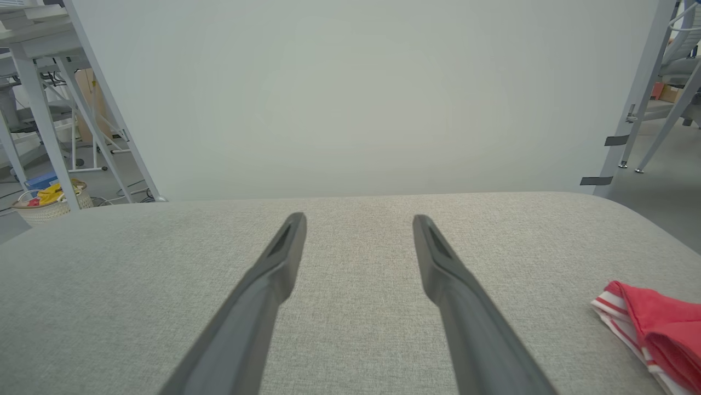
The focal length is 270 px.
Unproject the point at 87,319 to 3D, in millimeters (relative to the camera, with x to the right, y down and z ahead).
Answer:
(-268, 125, 261)

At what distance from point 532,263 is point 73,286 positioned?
0.527 metres

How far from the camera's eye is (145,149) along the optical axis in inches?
29.32

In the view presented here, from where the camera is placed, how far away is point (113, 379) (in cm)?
20.6

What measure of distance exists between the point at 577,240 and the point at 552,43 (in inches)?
15.22

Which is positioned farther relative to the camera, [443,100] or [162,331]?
[443,100]

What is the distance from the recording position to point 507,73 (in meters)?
0.512

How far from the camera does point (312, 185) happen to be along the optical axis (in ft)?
2.322

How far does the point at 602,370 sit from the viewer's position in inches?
7.18

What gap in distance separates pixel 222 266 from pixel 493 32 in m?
0.588

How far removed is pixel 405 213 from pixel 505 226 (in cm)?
12.9

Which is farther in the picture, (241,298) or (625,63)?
(625,63)

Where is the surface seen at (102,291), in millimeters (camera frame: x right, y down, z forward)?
(-281, 107, 293)

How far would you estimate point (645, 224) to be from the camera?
1.110 ft

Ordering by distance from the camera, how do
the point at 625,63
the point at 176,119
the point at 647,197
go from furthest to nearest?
the point at 647,197, the point at 176,119, the point at 625,63

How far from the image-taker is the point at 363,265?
11.56 inches

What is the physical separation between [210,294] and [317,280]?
0.368 ft

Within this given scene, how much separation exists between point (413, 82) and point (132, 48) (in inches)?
25.55

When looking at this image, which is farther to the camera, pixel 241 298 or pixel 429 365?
pixel 429 365

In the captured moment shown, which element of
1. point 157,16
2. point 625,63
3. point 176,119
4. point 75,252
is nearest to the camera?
point 75,252

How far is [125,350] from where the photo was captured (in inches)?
8.96

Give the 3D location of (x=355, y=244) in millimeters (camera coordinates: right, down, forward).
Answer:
(6, 58, 325)

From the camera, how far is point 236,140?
68.0 cm
